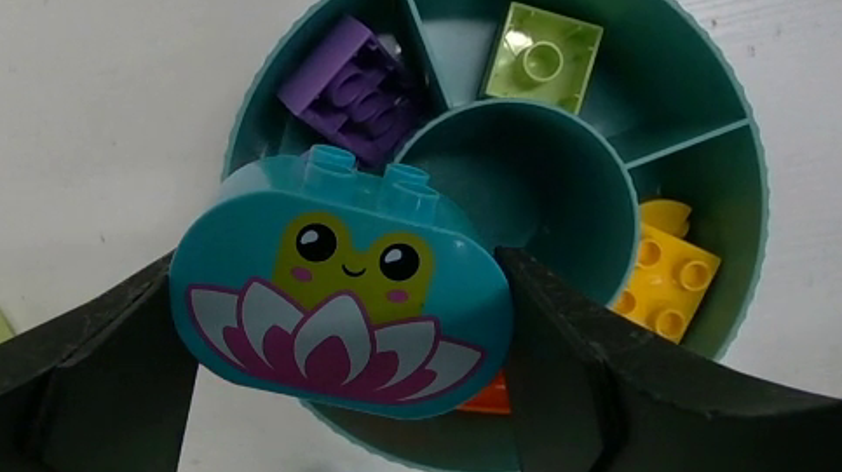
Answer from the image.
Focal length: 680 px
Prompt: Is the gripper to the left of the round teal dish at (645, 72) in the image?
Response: yep

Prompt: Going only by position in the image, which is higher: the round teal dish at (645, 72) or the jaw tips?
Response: the round teal dish at (645, 72)

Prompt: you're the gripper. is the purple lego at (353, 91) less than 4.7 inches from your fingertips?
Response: yep

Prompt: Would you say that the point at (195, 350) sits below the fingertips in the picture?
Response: yep

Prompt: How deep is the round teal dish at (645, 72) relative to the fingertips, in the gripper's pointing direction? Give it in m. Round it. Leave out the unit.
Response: 0.08

